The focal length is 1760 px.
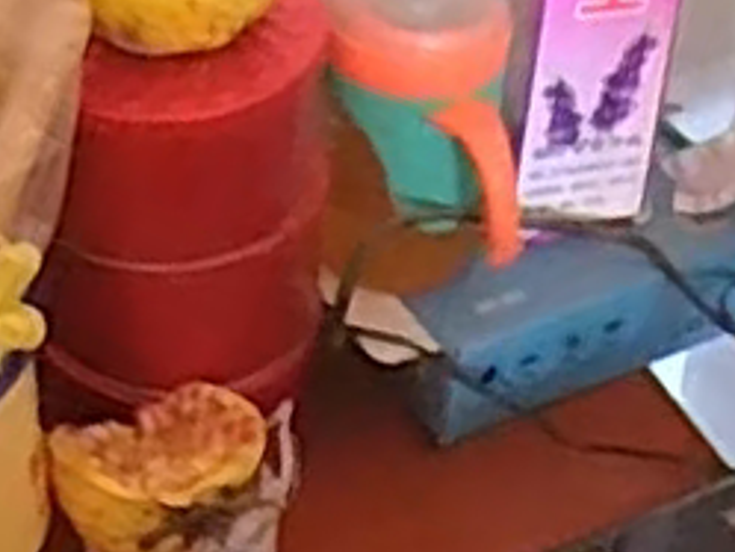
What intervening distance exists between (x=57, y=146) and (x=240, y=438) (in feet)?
0.409

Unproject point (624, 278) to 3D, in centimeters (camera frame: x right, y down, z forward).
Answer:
(10.1, 0.1, 68.7)

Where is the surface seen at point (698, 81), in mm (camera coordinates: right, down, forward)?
(160, -94, 842)

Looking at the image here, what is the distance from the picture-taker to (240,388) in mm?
617

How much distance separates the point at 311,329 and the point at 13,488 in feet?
0.416

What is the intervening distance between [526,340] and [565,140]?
0.079m

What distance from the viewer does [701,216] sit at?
71.0 cm

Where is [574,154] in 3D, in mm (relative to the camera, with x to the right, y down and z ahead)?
(80, -47, 678)

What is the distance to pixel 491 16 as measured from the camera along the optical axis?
1.995ft

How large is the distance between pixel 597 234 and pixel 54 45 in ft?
0.898

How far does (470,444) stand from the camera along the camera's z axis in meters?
0.685

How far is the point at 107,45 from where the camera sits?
54.0 centimetres

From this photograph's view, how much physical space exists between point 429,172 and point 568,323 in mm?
93

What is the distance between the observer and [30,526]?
21.86 inches

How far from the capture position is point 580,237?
697 mm

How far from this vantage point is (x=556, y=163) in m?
0.676

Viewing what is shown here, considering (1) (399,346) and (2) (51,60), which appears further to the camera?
(1) (399,346)

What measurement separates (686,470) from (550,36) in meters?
0.175

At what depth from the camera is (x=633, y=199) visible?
2.299 feet
